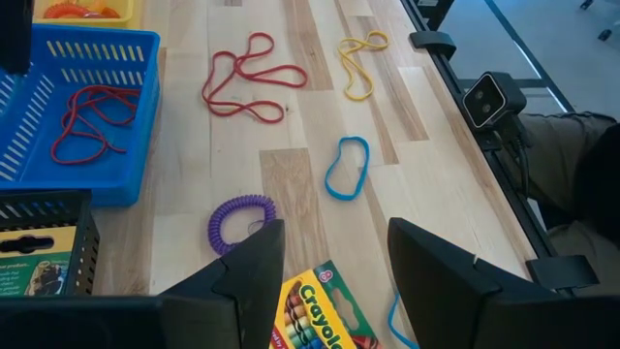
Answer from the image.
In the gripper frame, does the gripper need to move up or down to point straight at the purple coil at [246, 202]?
down

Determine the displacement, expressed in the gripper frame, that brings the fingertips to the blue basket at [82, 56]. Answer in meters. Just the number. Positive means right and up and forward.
(-0.213, 0.062, 0.197)

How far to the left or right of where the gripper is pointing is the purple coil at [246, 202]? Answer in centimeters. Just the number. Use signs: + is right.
-6.5

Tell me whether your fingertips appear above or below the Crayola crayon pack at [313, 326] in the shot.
above

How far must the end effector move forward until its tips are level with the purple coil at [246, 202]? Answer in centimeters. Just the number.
14.0

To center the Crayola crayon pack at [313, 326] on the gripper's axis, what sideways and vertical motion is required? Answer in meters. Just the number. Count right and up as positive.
(-0.009, -0.112)

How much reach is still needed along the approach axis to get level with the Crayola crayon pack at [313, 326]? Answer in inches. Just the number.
2.7

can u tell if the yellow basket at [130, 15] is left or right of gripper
left

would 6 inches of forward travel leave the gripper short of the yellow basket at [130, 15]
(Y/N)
Y

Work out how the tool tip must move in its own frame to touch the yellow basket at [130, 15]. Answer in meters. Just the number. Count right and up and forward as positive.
(-0.172, 0.096, 0.210)

